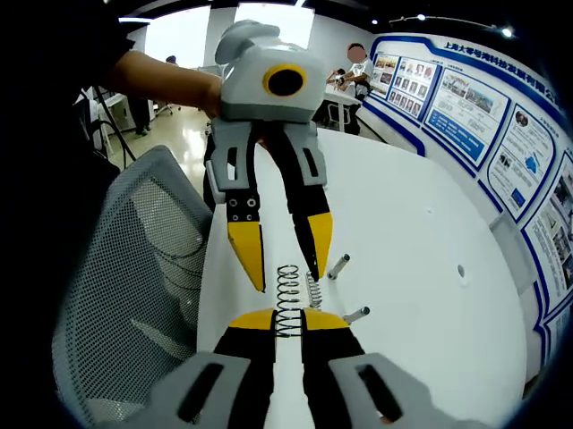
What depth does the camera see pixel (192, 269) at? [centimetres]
27.8 cm
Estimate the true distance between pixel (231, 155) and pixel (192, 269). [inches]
9.2 in
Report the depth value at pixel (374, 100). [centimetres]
316.9 cm
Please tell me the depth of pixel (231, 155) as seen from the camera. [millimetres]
126 mm
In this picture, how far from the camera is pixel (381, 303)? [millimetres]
265 mm
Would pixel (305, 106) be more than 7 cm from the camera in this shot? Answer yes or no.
yes
